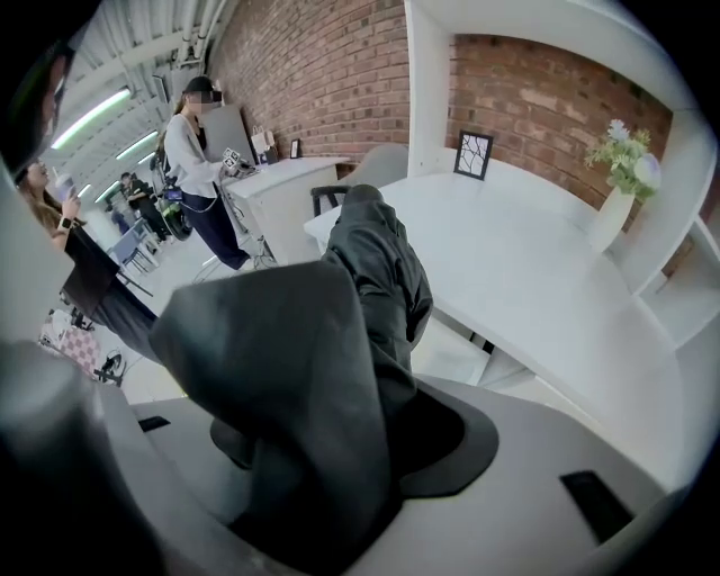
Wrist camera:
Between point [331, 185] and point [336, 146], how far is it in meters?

0.243 m

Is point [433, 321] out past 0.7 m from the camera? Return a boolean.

False

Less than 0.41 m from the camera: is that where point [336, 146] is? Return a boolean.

False

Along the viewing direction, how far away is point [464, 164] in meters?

0.428 m

